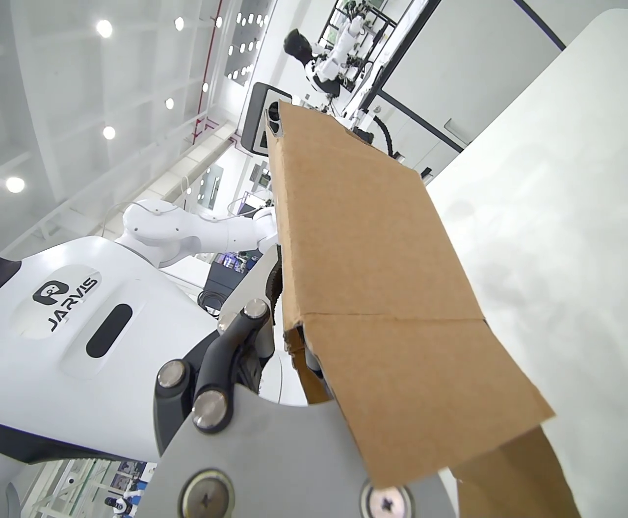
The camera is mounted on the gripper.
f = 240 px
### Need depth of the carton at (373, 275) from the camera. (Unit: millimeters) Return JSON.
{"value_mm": 79}

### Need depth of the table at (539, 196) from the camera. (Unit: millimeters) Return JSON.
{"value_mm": 326}

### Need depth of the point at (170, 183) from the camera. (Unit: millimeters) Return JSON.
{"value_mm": 5997}

